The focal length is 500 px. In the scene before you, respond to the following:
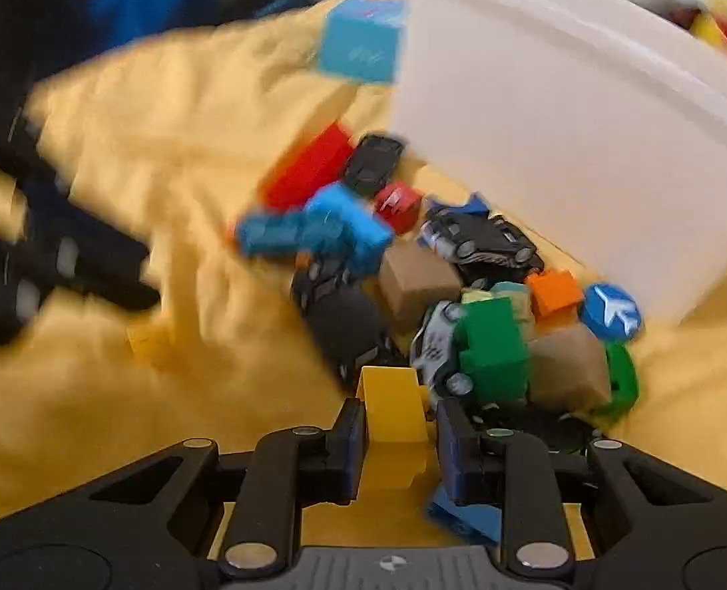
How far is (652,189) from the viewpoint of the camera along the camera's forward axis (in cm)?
22.5

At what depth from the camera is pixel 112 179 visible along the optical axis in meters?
0.266

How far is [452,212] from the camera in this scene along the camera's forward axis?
9.63 inches

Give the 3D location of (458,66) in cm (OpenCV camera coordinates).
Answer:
(5.4, -13.6, 26.9)

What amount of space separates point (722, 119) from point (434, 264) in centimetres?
15.4

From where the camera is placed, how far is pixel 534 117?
0.253 meters

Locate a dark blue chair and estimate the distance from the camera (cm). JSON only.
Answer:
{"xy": [126, 1], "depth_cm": 56.1}

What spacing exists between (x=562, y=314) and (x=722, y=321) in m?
0.132

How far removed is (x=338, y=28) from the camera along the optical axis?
0.378 meters

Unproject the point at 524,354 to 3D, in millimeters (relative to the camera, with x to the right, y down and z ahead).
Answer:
(59, 22, 176)

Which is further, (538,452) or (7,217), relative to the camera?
(7,217)

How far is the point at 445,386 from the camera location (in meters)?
0.183

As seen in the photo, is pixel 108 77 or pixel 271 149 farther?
pixel 108 77

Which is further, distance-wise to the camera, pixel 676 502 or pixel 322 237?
pixel 322 237

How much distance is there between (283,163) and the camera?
28.3 centimetres

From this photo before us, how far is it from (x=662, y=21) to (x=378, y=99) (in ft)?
0.779

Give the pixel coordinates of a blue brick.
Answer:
(465, 513)

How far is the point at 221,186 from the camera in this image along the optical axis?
0.280m
